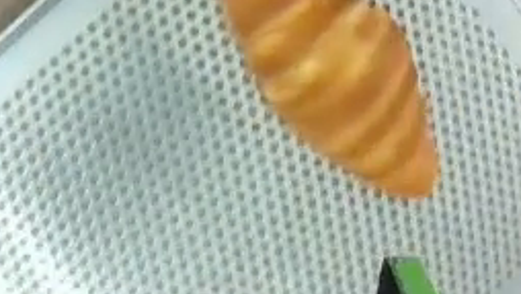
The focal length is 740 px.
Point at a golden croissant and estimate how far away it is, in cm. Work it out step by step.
Pixel: (331, 72)
Endpoints: (279, 120), (395, 21)
Size in the image = sqrt((395 - 279)^2 + (120 - 21)^2) = 153 px
Actual size: about 7.0 cm
Depth = focal length * actual size / size in the image = 740 * 7.0 / 153 = 33.9 cm
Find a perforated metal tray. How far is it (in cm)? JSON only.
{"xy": [124, 237], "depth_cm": 36.7}
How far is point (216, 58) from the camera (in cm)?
36.6
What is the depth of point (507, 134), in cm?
37.3
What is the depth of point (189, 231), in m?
0.37
